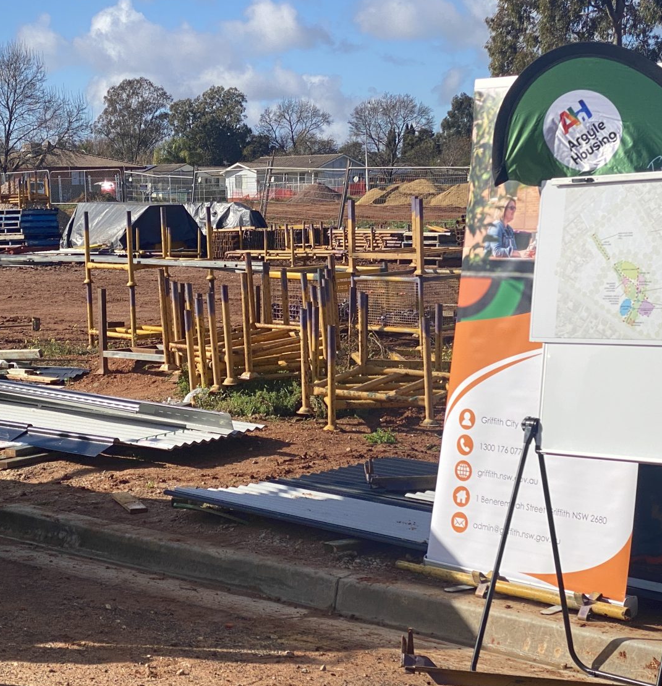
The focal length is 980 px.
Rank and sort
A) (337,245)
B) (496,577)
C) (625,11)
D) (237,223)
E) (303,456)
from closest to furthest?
(496,577)
(303,456)
(337,245)
(237,223)
(625,11)

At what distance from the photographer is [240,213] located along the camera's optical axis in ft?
112

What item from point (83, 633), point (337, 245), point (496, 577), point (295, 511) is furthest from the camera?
point (337, 245)

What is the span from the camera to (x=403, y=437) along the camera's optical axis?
9.47m

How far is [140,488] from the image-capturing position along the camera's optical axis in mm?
7854

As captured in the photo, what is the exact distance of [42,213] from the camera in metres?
39.7

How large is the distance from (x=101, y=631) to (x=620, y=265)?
3.07 metres

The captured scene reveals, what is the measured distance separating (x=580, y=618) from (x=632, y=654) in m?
0.34

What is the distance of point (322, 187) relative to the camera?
4541 cm

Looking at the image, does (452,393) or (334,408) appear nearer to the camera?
(452,393)

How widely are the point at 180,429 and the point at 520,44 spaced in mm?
44867

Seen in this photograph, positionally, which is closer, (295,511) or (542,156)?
(542,156)

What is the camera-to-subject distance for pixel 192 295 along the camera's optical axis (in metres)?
11.3

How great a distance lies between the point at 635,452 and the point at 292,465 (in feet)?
15.7

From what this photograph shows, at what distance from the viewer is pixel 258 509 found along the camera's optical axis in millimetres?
6471

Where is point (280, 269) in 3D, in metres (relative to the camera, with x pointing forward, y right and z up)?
(12.97, -0.66, 0.97)

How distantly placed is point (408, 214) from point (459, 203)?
7.97 m

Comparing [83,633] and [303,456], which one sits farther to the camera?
[303,456]

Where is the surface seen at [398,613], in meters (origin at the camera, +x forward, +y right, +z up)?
(5.29, 0.37, -1.46)

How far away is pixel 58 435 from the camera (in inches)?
354

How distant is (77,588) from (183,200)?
144 ft

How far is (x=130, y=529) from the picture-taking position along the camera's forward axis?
668 centimetres

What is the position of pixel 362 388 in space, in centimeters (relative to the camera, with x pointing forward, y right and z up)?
(1027, 33, -47)
